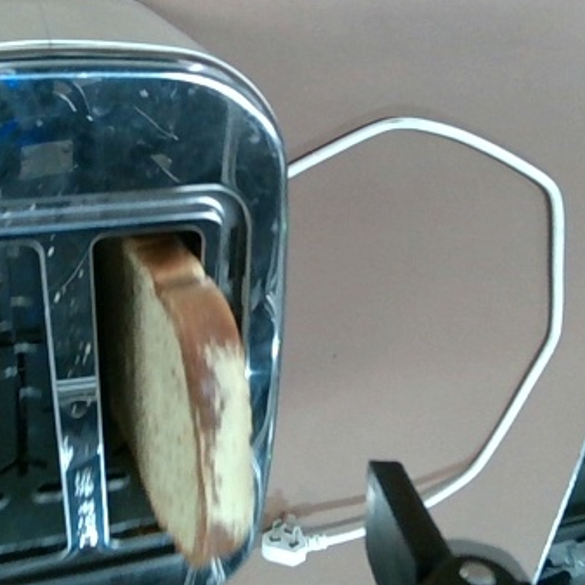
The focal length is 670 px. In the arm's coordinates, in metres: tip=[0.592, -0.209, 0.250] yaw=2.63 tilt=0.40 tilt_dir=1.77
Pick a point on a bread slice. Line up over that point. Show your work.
Bread slice: at (174, 344)
Spot straight below the gripper: (125, 316)
Offset right in the picture ≈ 0.010 m
Offset up in the picture ≈ 0.007 m (measured parallel to the ground, though from here the point appears below the landing spot)
Picture right, in the arm's axes = (cos(yaw), sin(yaw)) = (cos(2.63), sin(2.63)) = (-0.872, 0.490)
Picture up, in the arm's axes = (-sin(yaw), cos(yaw)) = (-0.490, -0.872)
Move = offset right * picture right + offset up * picture up = 0.010 * (-0.872, 0.490) + 0.007 * (-0.490, -0.872) = (-0.012, -0.001) m
Goal = tip + move = (0.592, -0.209) + (-0.012, -0.001) = (0.580, -0.210) m
Length of the move = sqrt((-0.012)^2 + (-0.001)^2) = 0.012 m
Lined up already (within 0.02 m)? 0.012 < 0.02, so yes
